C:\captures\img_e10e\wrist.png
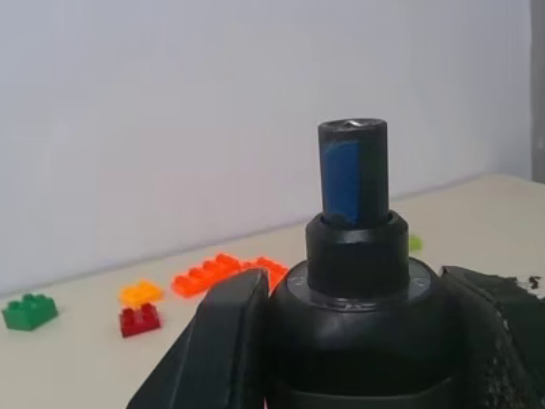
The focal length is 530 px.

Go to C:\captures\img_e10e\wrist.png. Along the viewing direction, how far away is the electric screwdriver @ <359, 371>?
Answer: around 0.076 m
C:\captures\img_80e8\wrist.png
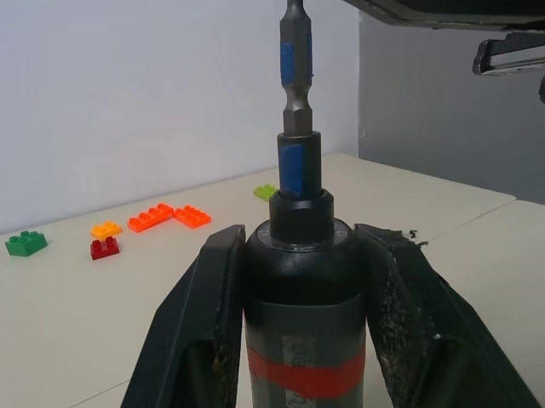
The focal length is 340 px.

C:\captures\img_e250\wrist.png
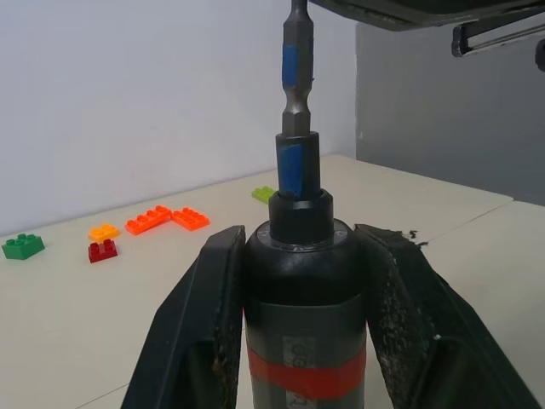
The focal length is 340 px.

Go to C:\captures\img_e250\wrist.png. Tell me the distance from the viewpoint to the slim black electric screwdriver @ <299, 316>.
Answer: around 0.078 m
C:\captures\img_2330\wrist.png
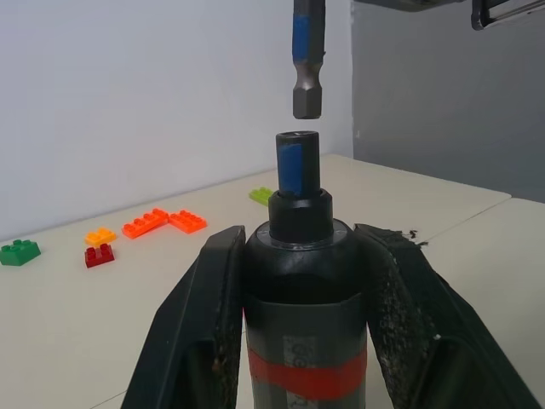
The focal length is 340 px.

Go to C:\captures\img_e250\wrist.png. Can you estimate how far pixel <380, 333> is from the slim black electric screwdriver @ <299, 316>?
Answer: around 0.019 m
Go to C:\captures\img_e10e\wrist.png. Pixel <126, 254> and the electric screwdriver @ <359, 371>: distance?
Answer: around 0.569 m
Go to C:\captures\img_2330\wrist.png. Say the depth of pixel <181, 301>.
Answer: around 0.067 m
